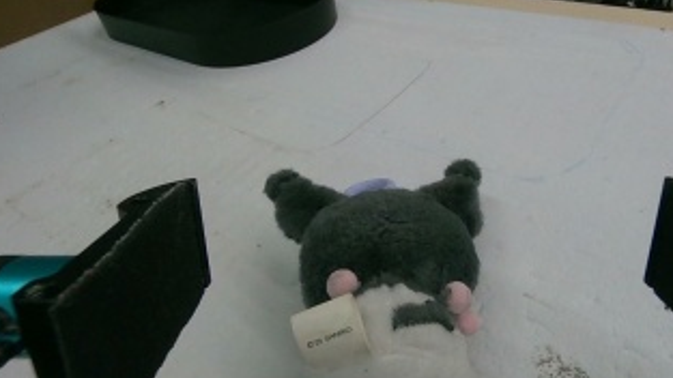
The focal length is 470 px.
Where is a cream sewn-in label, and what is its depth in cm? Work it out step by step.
Pixel: (327, 325)
Opposite edges: (300, 346), (362, 322)
Span in the image = sqrt((362 - 300)**2 + (346 - 322)**2) = 66 px
Physical span ~ 1.8 cm
Distance from the camera = focal length * physical span / span in the image = 470 * 1.8 / 66 = 12.8 cm
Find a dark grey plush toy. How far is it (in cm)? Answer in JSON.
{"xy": [388, 235], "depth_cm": 15.1}
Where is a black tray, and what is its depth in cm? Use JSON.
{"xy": [220, 13], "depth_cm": 49.5}
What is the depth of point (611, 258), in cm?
19.2
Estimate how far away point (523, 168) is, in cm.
24.1
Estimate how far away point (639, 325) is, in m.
0.168
